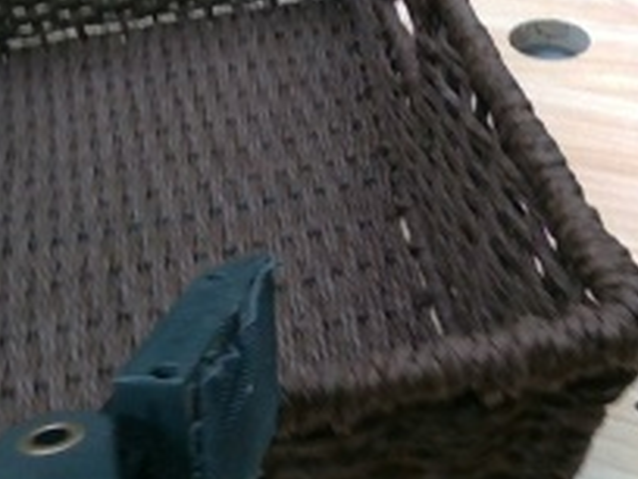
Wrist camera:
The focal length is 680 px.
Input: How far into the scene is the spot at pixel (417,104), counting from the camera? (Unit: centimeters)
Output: Approximately 27cm.
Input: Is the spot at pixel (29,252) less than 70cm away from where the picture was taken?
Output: Yes
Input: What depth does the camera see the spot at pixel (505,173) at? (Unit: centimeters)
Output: About 18cm.
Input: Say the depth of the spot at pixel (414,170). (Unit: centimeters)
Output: Approximately 28cm.
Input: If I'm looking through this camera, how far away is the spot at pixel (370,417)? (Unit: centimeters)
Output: The camera is 12cm from the spot at pixel (370,417).
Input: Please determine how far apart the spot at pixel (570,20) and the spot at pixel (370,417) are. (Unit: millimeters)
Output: 374mm
